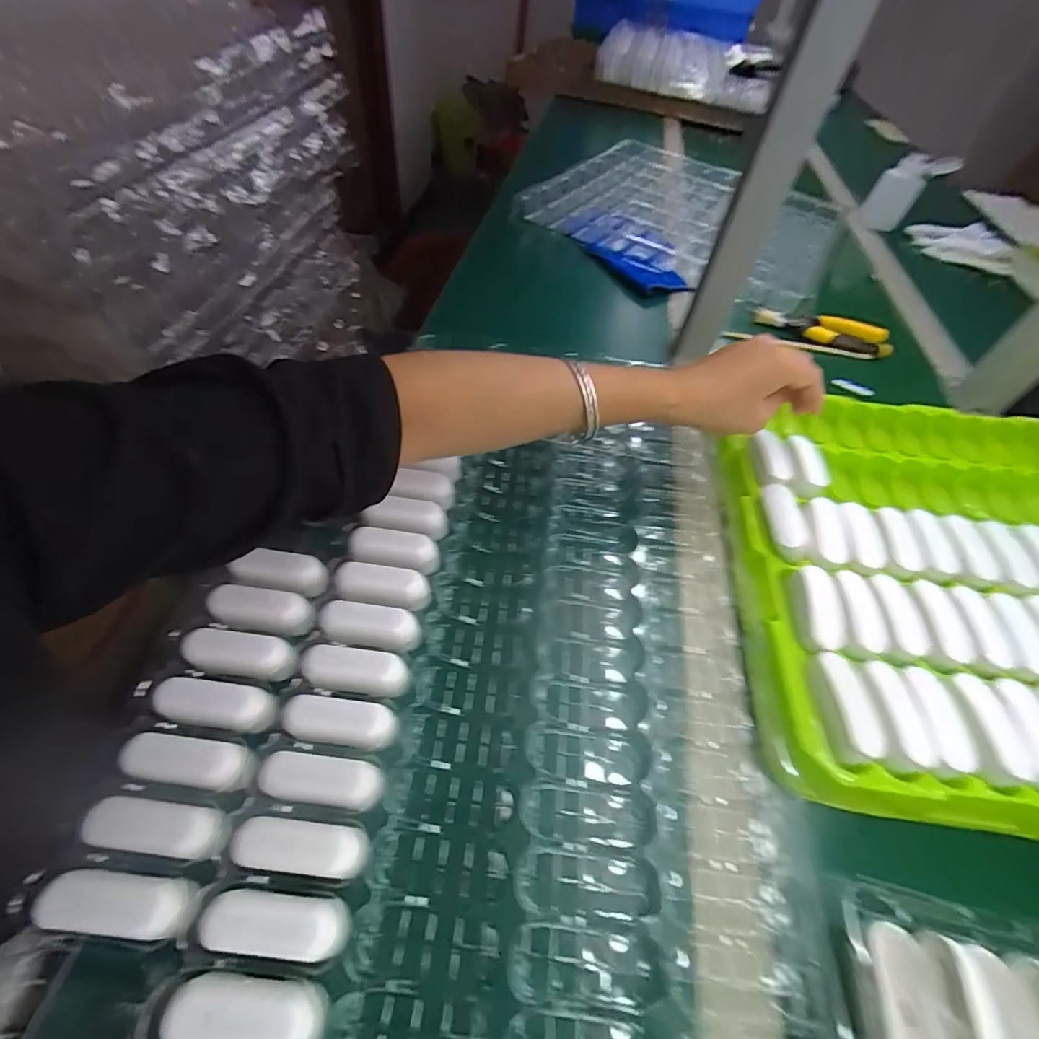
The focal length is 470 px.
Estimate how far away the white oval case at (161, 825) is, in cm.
24.0
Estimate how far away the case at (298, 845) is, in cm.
24.6
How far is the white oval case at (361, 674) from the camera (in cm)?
30.0
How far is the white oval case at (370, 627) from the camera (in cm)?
32.0
